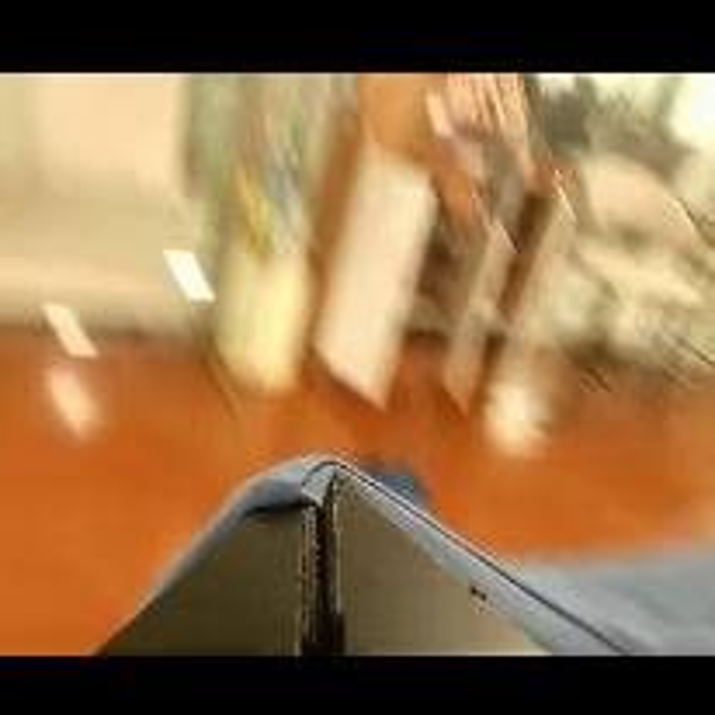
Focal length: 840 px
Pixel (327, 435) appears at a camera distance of 133 cm.
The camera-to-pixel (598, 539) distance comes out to 126 cm.
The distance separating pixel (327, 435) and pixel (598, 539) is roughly 44 cm.
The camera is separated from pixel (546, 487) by 137 cm.
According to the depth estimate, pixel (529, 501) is 132 cm from the camera.
